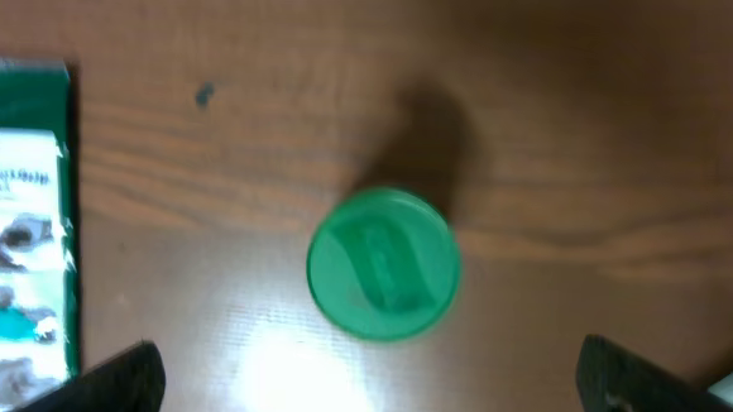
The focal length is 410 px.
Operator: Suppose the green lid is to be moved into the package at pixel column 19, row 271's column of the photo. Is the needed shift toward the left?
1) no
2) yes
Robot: 2) yes
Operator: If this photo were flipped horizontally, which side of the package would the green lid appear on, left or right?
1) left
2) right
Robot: 1) left
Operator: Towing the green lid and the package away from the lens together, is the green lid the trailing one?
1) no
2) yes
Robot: 2) yes
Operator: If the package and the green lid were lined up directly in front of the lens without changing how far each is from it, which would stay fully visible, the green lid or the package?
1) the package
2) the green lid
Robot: 2) the green lid
